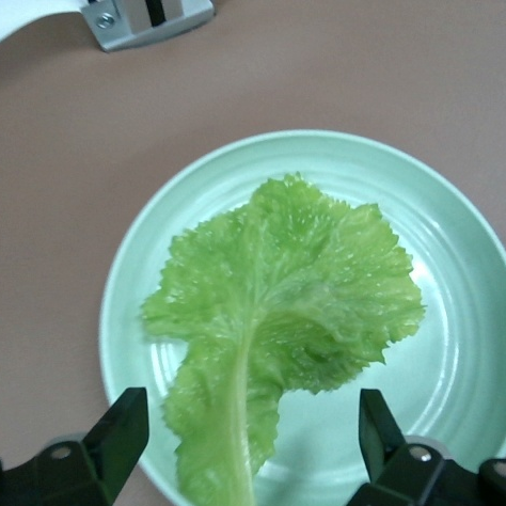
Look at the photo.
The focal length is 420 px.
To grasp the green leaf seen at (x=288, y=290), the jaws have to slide right.
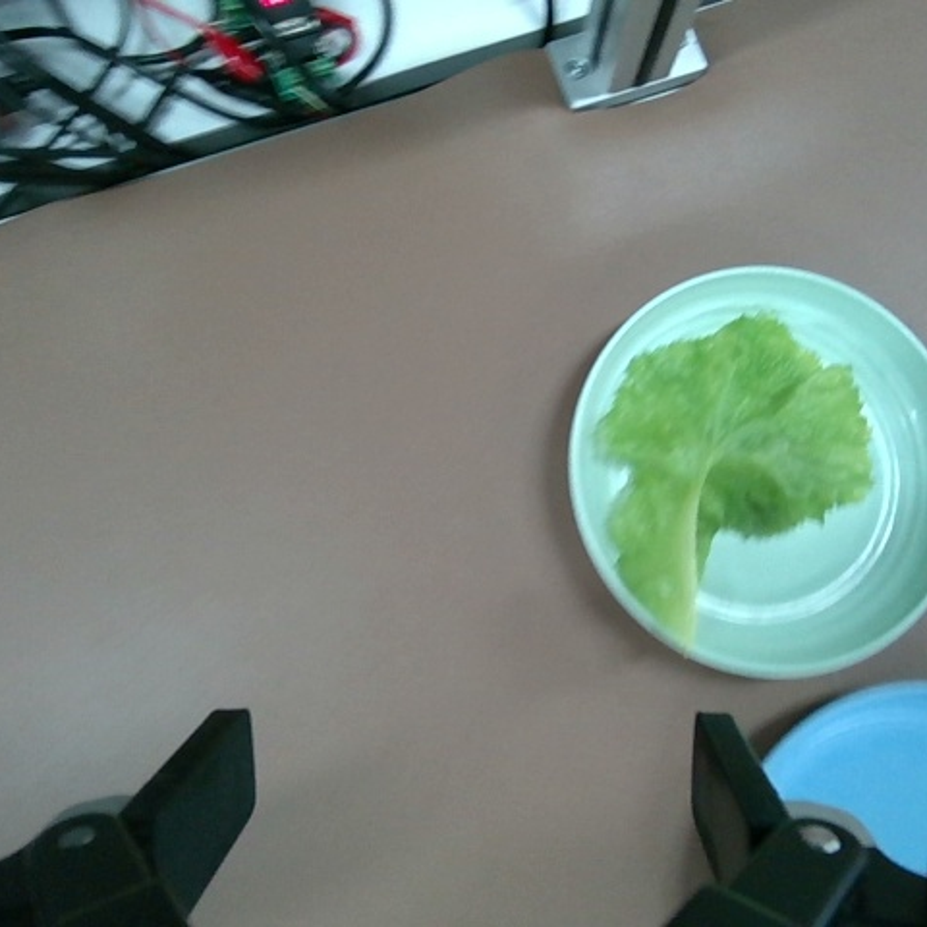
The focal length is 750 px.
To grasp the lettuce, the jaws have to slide right.
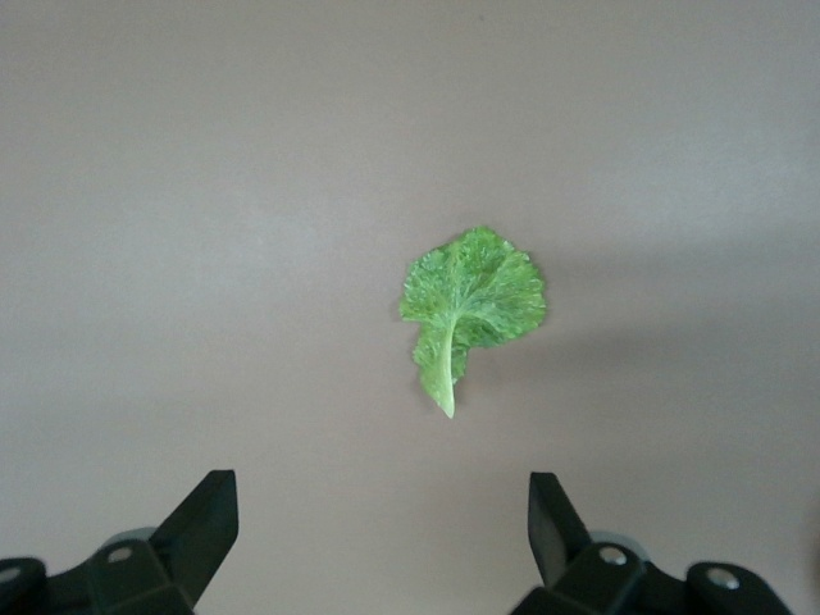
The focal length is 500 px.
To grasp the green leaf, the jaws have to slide right.
